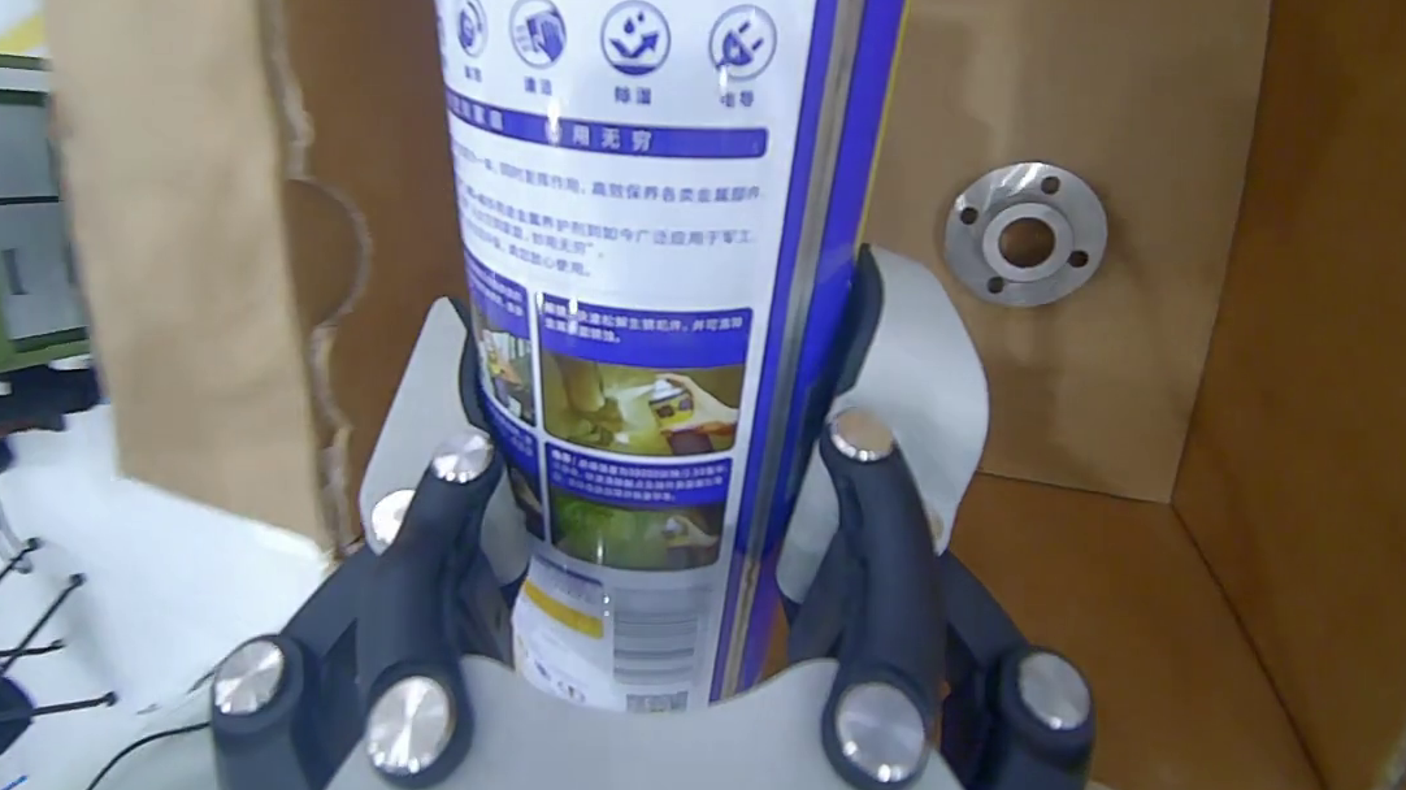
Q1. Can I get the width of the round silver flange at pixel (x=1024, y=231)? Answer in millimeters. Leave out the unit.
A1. 58

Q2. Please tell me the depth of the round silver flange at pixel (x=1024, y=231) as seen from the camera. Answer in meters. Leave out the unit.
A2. 0.238

